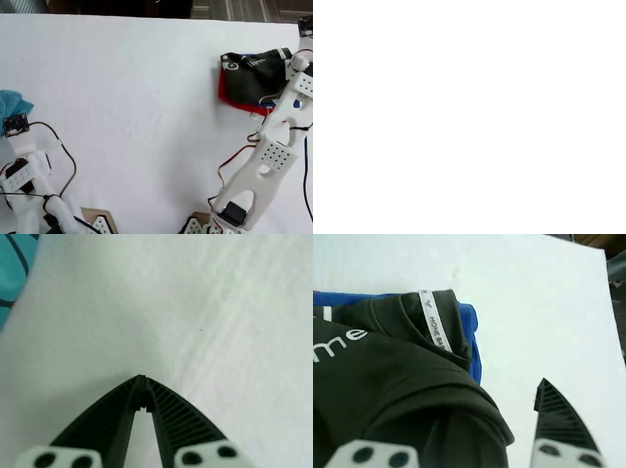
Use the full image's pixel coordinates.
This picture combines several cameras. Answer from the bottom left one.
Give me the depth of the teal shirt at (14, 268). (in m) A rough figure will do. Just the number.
0.12

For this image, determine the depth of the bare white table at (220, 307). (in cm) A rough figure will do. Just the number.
13

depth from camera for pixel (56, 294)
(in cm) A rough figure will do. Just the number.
14

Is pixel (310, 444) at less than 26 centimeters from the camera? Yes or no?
Yes

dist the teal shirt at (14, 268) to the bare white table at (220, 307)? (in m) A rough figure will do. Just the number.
0.11

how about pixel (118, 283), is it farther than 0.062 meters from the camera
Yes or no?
Yes

